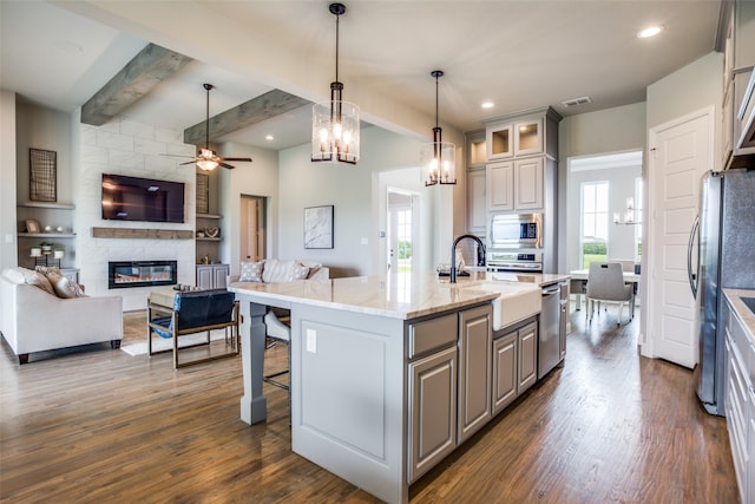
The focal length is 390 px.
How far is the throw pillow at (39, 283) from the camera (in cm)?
385.2
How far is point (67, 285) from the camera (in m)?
4.06
